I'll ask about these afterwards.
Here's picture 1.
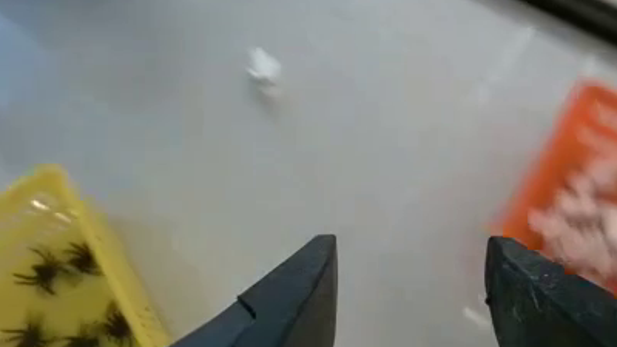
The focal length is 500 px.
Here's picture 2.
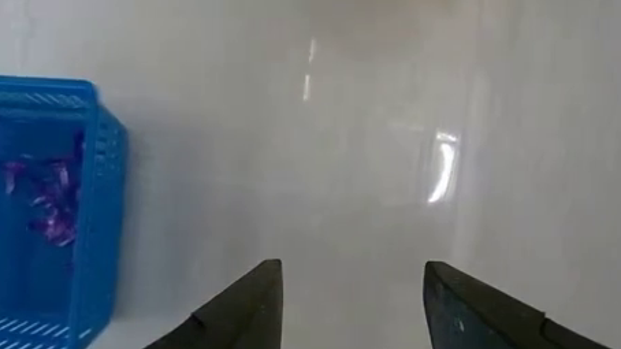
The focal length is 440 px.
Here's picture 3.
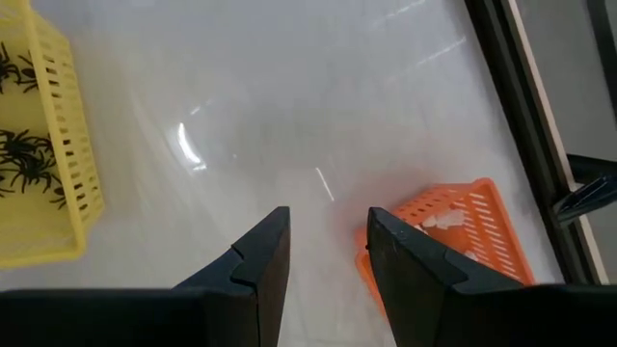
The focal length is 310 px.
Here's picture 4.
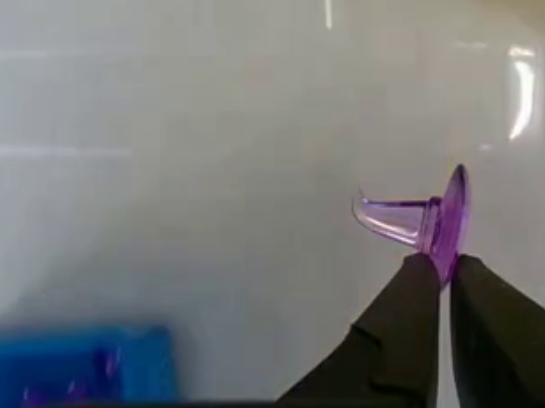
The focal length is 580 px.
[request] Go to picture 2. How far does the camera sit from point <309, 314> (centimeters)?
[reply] 26.3
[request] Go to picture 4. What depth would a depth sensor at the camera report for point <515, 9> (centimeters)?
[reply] 21.7
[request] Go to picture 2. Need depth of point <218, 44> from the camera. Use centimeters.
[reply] 28.3
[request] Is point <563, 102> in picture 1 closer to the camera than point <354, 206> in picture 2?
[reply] No
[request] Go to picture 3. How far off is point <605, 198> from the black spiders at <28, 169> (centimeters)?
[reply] 45.4
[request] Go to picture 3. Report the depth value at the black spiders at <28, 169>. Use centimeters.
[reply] 22.2
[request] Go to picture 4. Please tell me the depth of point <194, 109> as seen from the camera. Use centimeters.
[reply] 25.2
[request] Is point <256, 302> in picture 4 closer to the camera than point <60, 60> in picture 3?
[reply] No
